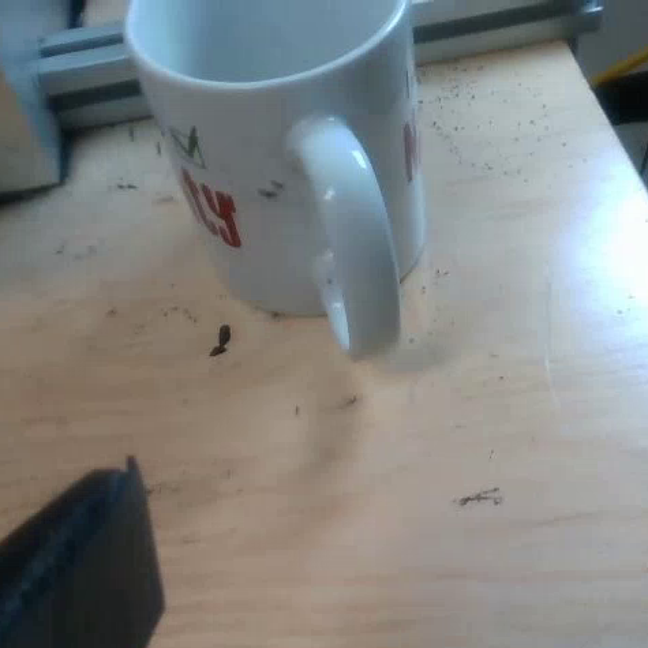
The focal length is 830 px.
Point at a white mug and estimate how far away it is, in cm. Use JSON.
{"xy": [284, 98], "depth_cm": 22.2}
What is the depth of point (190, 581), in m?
0.238
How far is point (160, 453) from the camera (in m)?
0.266
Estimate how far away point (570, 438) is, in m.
0.256
